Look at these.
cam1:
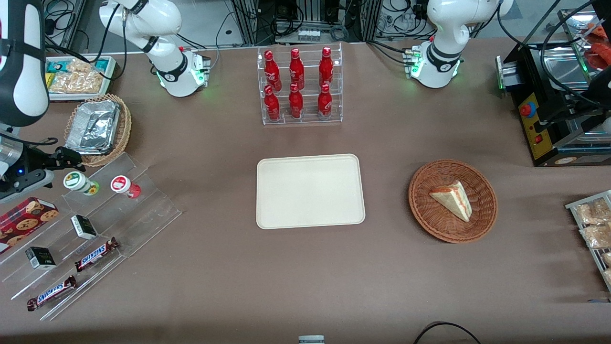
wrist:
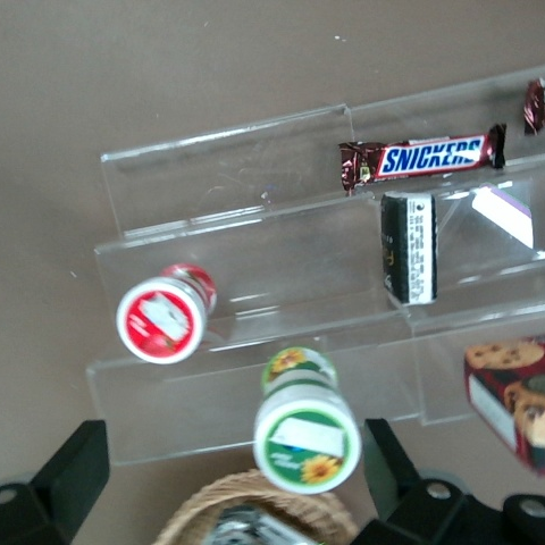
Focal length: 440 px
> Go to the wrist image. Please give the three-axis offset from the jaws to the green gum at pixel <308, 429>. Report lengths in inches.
That's 1.2 in right, 1.3 in down and 2.4 in forward.
